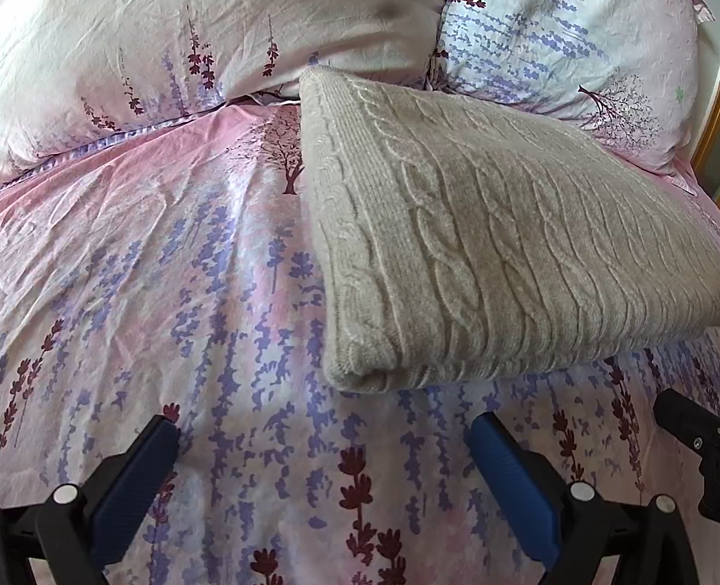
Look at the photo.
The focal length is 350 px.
[request] Give a pixel on the sweater, and its distance along the optical axis in cm. If it isn't there, say "unknown".
[reply] x=498, y=234, 11 cm
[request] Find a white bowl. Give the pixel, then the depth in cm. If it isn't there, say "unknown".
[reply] unknown
[request] So how much further back is the pink bedspread at x=109, y=268 than the spot at x=77, y=344, then, in cm? Round it. Use a full sentence. If it isn't there, say "unknown".
[reply] With the spot at x=77, y=344 set to zero depth, the pink bedspread at x=109, y=268 sits at 3 cm.
